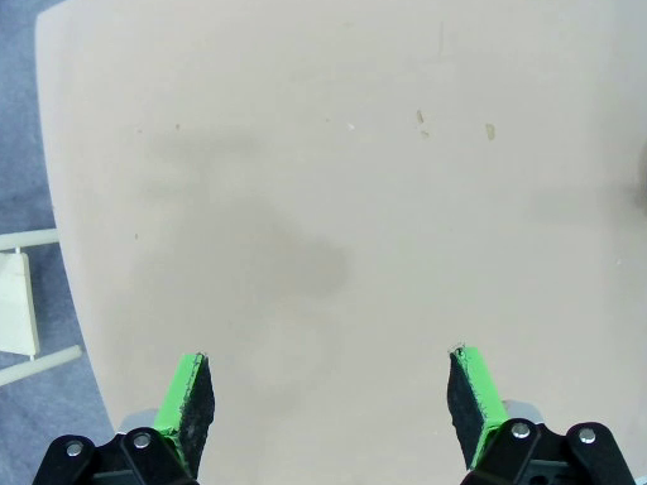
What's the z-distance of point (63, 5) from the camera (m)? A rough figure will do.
0.33 m

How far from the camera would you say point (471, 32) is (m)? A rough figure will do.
0.33 m

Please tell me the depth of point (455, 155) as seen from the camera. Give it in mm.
344 mm

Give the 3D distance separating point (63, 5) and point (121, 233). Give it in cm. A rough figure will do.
22 cm

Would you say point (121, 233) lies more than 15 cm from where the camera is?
yes

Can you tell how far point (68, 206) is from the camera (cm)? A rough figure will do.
35 cm

